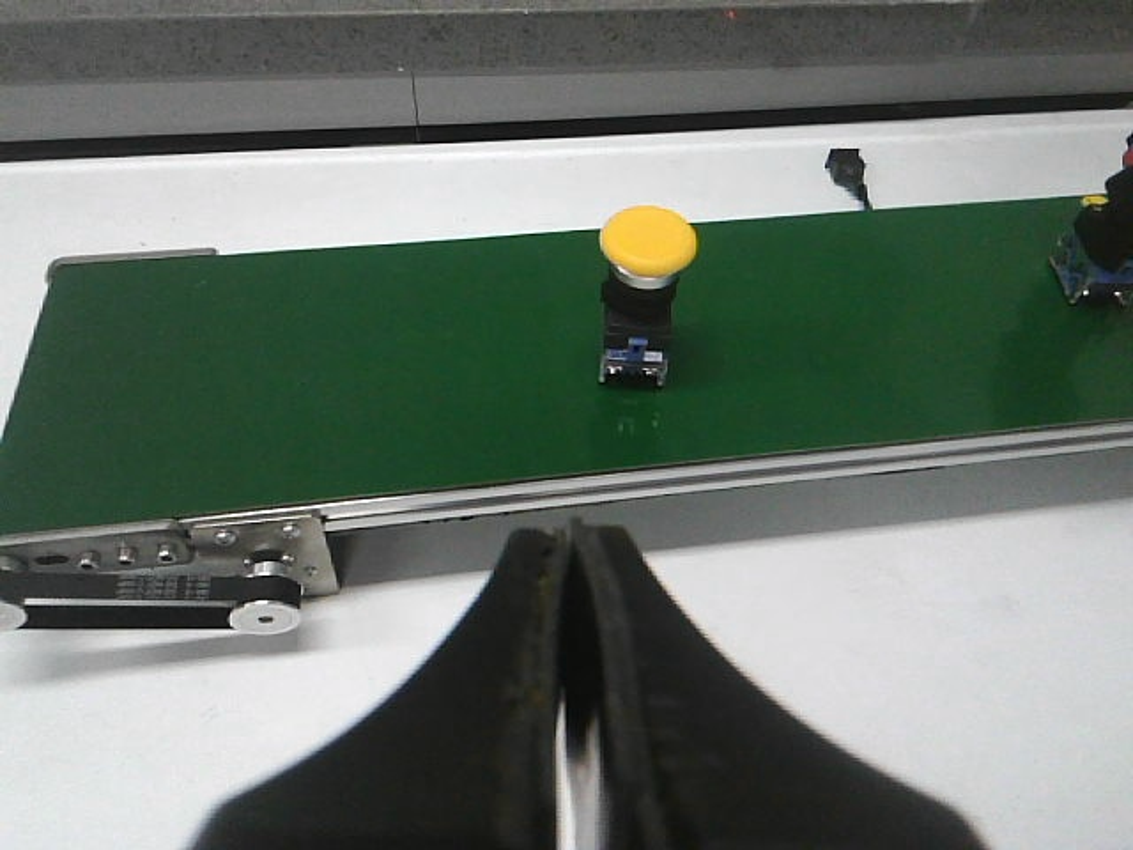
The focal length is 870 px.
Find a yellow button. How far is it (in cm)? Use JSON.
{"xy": [647, 239], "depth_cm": 33.1}
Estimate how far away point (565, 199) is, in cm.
56.9
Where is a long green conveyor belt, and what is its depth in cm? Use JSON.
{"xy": [195, 385], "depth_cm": 37.5}
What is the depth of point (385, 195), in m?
0.564
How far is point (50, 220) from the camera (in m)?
0.535
